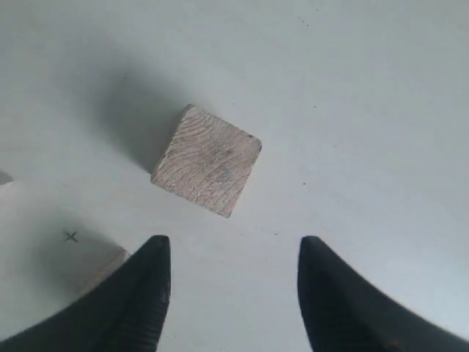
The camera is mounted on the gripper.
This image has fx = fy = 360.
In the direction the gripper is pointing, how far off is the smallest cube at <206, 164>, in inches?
3.4 in in the pointing direction.
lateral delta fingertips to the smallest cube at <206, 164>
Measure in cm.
For the smallest cube at <206, 164>: 1.4 cm to the left.
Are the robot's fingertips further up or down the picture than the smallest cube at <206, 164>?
The robot's fingertips are further down in the picture.
